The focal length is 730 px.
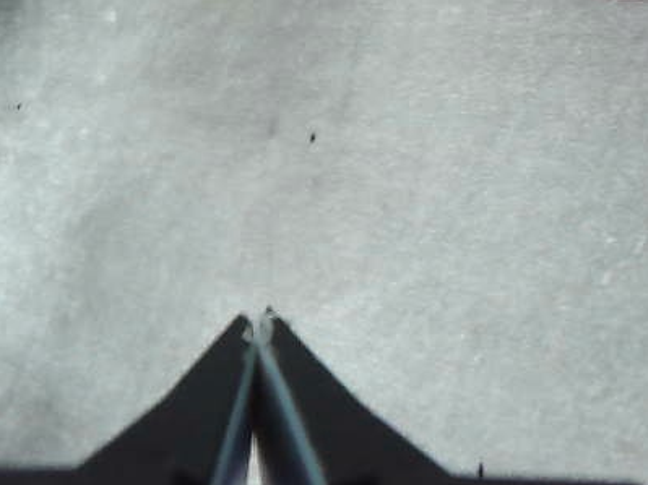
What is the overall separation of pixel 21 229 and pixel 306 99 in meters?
0.20

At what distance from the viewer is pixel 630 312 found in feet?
0.95

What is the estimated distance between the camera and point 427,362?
0.32 m

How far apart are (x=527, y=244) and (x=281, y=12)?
17.9 cm

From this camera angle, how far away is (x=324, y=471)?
82 millimetres

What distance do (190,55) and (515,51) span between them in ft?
0.59

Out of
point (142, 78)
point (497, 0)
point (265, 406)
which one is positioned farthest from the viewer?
point (142, 78)

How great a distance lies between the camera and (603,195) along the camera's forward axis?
301 millimetres

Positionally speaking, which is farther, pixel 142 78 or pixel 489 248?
pixel 142 78

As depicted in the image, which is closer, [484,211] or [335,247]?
[484,211]

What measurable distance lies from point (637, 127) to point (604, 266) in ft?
0.19

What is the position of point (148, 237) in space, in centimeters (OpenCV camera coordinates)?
(-9.5, -0.2, 39.2)

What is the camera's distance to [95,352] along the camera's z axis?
391 millimetres

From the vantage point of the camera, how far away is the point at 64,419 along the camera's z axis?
39.0 centimetres

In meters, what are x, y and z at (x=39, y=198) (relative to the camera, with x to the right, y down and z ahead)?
(-0.172, -0.026, 0.433)

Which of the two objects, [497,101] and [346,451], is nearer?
[346,451]

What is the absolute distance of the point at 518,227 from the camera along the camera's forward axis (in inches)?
12.26

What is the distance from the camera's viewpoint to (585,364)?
0.29 m

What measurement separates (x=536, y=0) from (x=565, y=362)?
157 millimetres

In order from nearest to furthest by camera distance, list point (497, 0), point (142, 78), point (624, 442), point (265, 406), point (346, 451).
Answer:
point (346, 451) → point (265, 406) → point (624, 442) → point (497, 0) → point (142, 78)

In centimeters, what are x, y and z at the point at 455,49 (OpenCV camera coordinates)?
(6.1, -8.9, 33.8)

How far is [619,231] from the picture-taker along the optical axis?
29.6 cm
